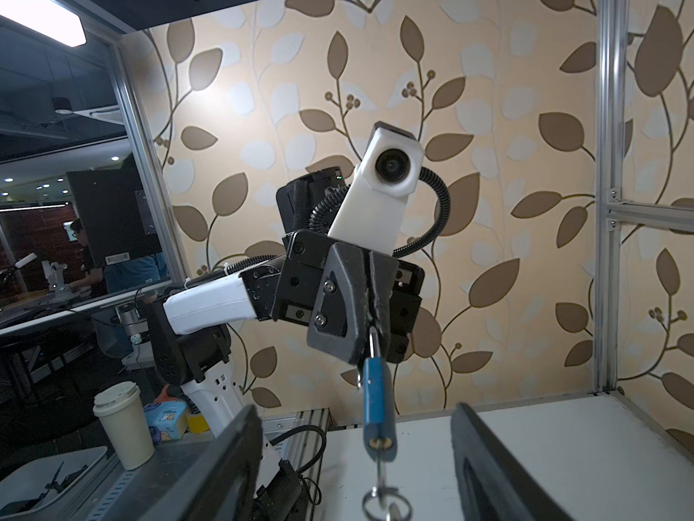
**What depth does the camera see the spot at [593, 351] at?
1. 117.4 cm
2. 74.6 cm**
2

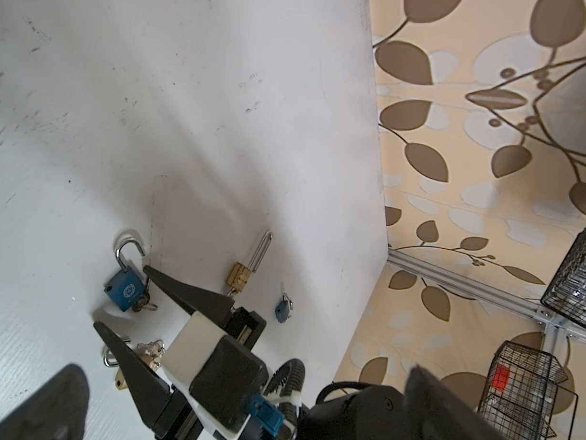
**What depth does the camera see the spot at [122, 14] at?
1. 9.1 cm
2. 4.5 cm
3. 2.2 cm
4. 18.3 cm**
4

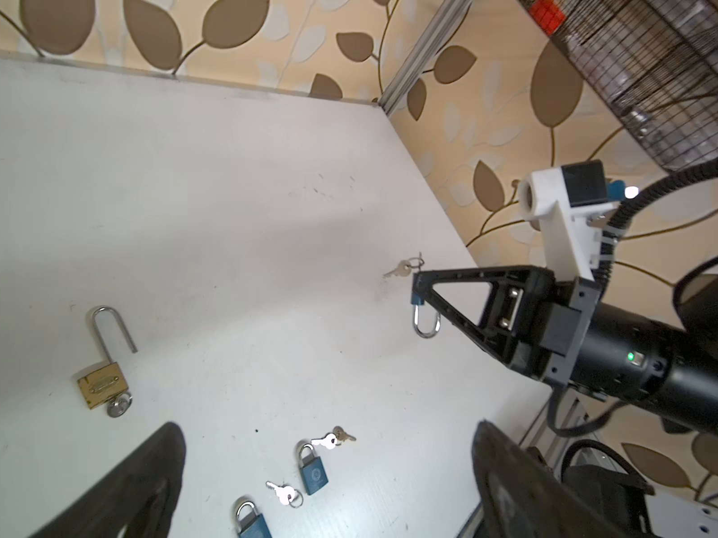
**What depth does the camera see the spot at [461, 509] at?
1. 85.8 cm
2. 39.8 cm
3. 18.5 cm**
2

